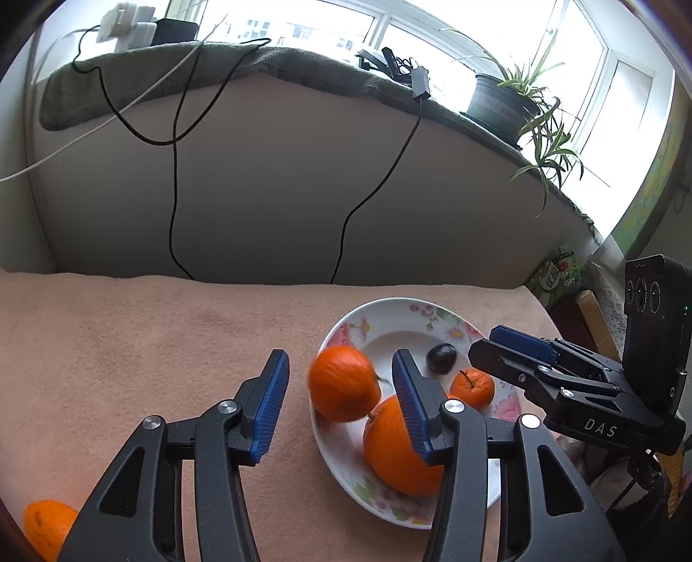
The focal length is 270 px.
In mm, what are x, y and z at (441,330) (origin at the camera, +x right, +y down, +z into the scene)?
(89, 37, 222)

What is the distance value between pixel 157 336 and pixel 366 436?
0.514ft

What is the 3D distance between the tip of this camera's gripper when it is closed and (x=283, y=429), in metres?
0.068

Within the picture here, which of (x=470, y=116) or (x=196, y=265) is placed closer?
(x=196, y=265)

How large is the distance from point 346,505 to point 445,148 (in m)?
0.410

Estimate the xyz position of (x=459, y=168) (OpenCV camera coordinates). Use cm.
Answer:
(18.0, -18.2, 34.7)

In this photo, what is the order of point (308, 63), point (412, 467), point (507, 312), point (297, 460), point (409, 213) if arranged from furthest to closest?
point (409, 213) → point (507, 312) → point (308, 63) → point (297, 460) → point (412, 467)

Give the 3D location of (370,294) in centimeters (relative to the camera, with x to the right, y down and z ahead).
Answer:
(2.9, 0.7, 26.5)

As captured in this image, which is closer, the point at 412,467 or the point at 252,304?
the point at 412,467

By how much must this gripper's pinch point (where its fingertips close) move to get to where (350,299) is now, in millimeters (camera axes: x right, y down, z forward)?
(10, -24, 121)

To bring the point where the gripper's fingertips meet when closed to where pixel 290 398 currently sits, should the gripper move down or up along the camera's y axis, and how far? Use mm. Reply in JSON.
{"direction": "down", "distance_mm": 40}

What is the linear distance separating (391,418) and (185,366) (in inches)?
5.31

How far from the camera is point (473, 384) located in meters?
0.175

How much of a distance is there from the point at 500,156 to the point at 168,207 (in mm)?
503

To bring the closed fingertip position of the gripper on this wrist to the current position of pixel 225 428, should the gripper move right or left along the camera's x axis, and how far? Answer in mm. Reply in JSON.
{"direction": "left", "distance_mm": 34}

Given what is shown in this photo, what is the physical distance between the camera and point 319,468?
0.452 ft

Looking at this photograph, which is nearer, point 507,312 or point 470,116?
point 507,312

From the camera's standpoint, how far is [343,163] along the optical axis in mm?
300

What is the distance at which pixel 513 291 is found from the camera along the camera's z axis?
375mm

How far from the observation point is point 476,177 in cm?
36.8

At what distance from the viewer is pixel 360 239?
0.397m

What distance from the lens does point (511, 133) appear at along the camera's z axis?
14.02 inches

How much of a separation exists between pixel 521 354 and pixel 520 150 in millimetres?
462

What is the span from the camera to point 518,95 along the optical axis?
282 millimetres

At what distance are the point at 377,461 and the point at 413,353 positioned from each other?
0.354ft

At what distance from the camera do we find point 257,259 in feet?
1.218

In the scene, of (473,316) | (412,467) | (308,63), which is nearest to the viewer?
(412,467)
